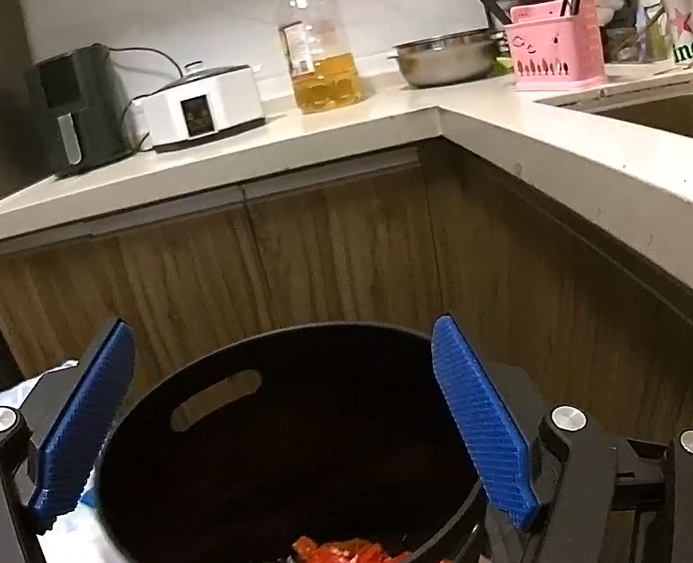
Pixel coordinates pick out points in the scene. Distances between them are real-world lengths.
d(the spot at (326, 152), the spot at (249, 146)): 123 millimeters.
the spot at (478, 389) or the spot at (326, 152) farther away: The spot at (326, 152).
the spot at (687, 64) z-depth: 641 millimeters.
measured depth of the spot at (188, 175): 728 millimeters.
